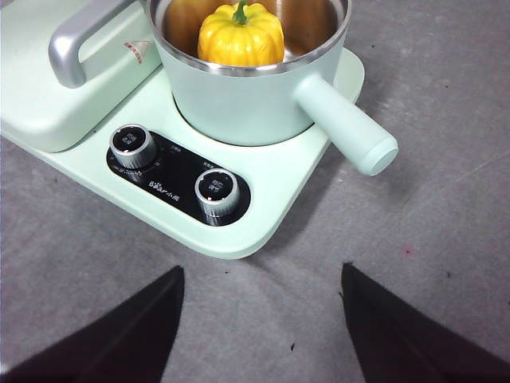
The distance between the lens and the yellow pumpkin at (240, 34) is 0.31 metres.
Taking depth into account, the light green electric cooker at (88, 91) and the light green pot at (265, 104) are 0.16 metres apart.
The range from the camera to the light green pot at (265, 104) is 0.27 metres.
